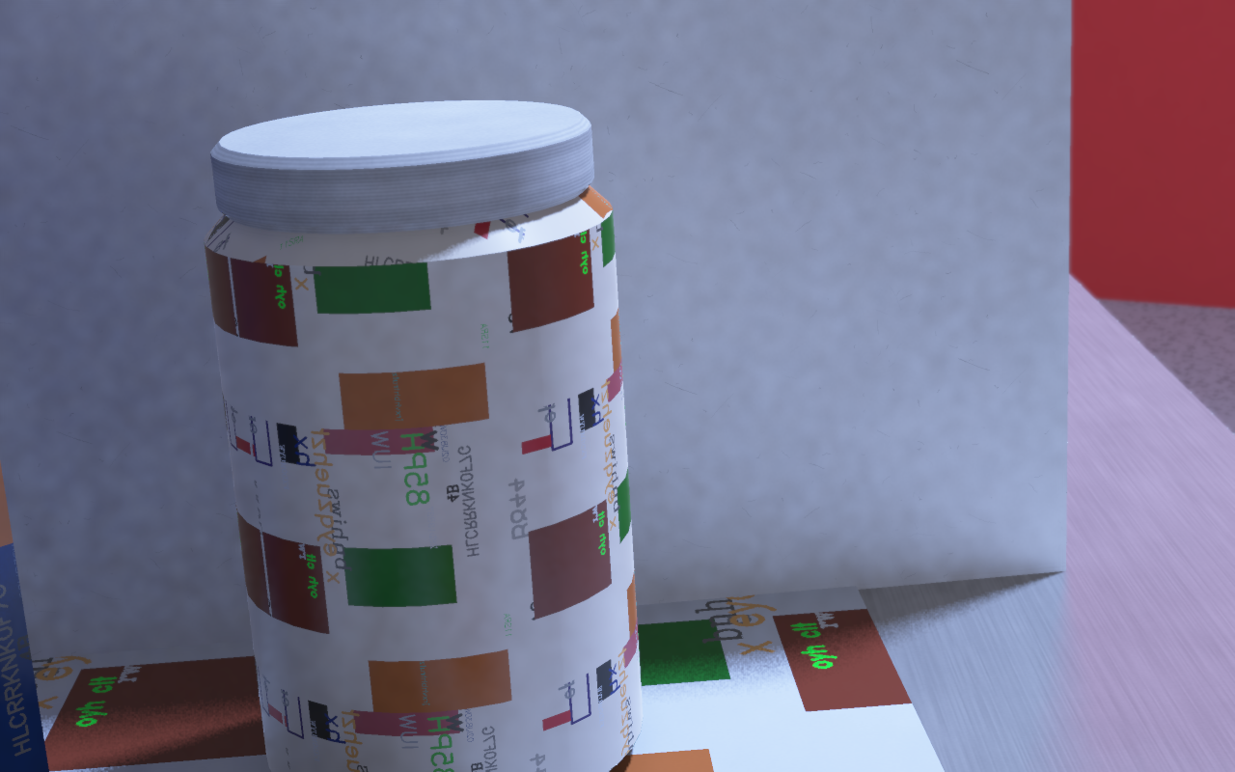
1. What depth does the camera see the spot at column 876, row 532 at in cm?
50.9cm
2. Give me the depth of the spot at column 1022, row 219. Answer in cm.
48.9cm
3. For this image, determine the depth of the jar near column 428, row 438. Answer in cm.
36.7cm
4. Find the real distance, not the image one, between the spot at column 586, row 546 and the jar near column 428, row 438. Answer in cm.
4.5cm
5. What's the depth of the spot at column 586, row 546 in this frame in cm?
39.0cm
